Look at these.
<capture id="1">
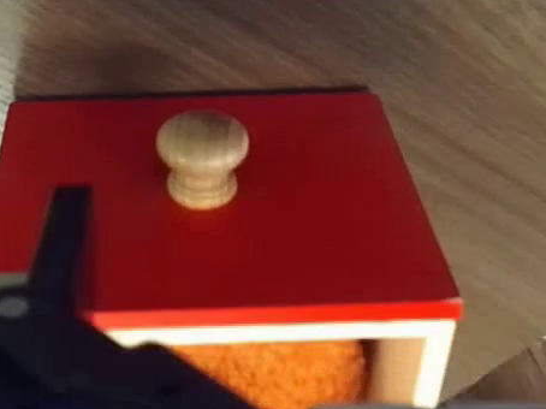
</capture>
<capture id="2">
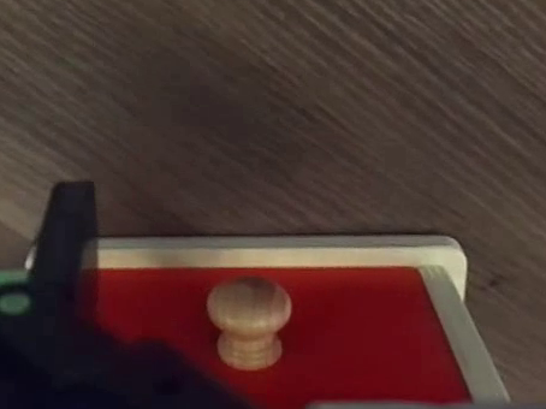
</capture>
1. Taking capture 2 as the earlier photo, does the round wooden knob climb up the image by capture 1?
yes
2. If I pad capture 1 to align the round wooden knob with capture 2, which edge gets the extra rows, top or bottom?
top
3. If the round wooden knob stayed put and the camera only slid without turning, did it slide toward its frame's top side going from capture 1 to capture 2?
yes
